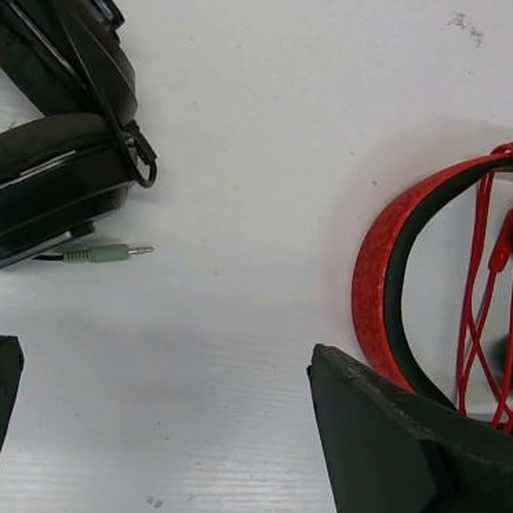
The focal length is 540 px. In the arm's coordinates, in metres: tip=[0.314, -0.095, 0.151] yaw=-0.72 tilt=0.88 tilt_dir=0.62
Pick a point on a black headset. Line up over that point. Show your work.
Black headset: pixel (32, 190)
Spot straight below the gripper: (100, 316)
Error right in the image ≈ -0.035 m
Error up in the image ≈ 0.053 m
Image right, in the arm's axes = (cos(yaw), sin(yaw)) = (cos(-0.72), sin(-0.72)) = (0.752, -0.659)
Image up, in the arm's axes = (-sin(yaw), cos(yaw)) = (0.659, 0.752)
Move = error right × image right + error up × image up = -0.035 × (0.752, -0.659) + 0.053 × (0.659, 0.752) = (0.009, 0.063) m
Target = tip + move = (0.314, -0.095) + (0.009, 0.063) = (0.323, -0.032) m
Length of the move = √(0.009² + 0.063²) = 0.064 m
Lined up before the move (within 0.02 m)? 0.064 ≥ 0.02, so no
